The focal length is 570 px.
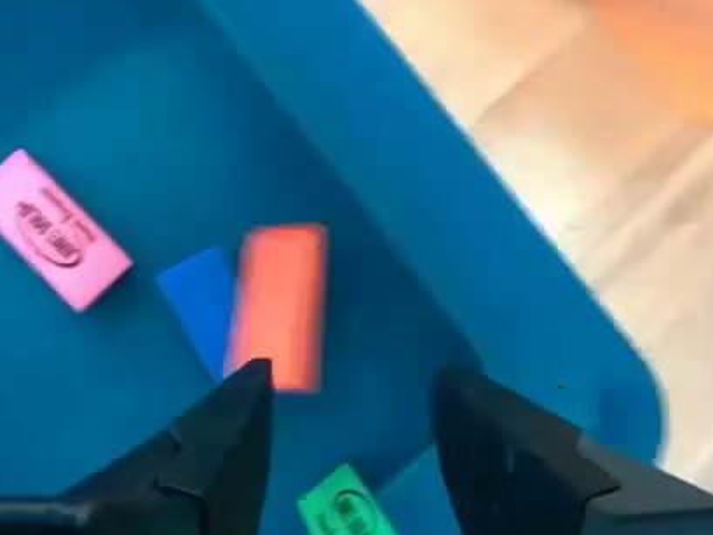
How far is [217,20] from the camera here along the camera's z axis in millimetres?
177

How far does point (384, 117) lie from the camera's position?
138mm

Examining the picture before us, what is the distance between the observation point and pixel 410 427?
17.8 centimetres

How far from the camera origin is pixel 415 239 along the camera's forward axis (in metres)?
0.173

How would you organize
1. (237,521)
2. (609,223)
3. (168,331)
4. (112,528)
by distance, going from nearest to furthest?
(112,528), (237,521), (168,331), (609,223)

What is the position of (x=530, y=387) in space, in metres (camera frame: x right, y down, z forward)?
(0.049, 0.034, 0.163)

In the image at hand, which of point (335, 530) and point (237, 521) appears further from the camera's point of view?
point (335, 530)

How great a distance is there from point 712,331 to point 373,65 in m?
0.148

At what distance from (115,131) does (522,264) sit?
0.127m

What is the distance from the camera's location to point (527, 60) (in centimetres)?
19.3

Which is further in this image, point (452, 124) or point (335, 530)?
point (335, 530)

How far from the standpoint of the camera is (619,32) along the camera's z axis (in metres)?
0.195

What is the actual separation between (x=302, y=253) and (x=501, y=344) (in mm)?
64

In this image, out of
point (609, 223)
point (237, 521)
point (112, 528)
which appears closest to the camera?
point (112, 528)

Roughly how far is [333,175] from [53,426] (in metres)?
0.116

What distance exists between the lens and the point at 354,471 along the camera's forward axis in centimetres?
17.4

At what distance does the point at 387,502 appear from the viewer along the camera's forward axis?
170 millimetres

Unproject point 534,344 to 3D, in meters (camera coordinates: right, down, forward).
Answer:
(0.046, 0.020, 0.151)

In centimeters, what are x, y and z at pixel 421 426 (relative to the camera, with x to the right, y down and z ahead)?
(2.0, 5.0, 17.9)

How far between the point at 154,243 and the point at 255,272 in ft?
0.125

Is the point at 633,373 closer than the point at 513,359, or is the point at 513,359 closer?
the point at 633,373

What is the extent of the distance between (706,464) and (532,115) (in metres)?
0.127

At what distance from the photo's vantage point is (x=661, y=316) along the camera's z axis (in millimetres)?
192
